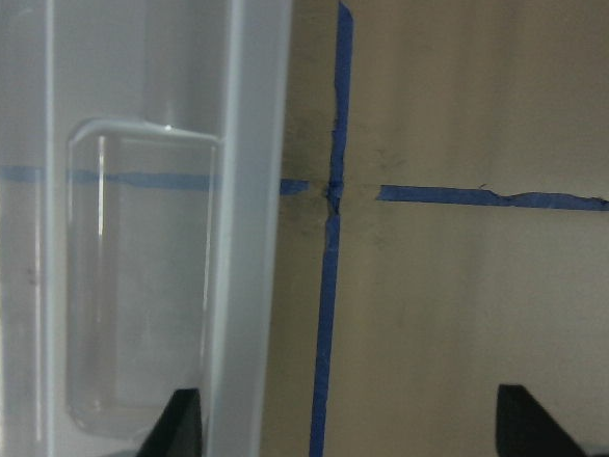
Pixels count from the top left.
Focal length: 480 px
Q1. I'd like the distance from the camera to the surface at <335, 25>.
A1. Looks like 29.3 cm.

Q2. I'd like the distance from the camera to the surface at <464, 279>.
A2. Looks like 32.2 cm.

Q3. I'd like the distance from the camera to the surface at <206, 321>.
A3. Looks like 32.4 cm.

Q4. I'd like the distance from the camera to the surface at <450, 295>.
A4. Looks like 32.4 cm.

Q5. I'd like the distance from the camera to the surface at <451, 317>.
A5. Looks like 32.7 cm.

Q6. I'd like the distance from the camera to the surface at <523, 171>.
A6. Looks like 31.0 cm.

